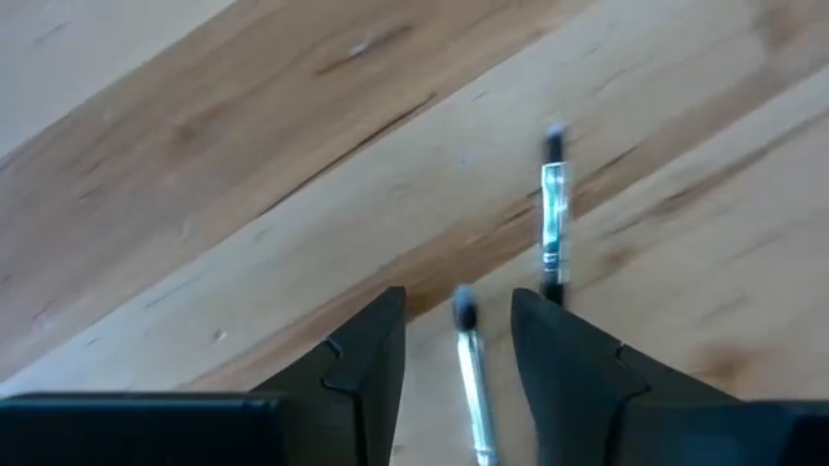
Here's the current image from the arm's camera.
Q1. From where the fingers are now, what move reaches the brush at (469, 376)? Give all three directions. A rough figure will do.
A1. right 0 centimeters / down 2 centimeters / back 0 centimeters

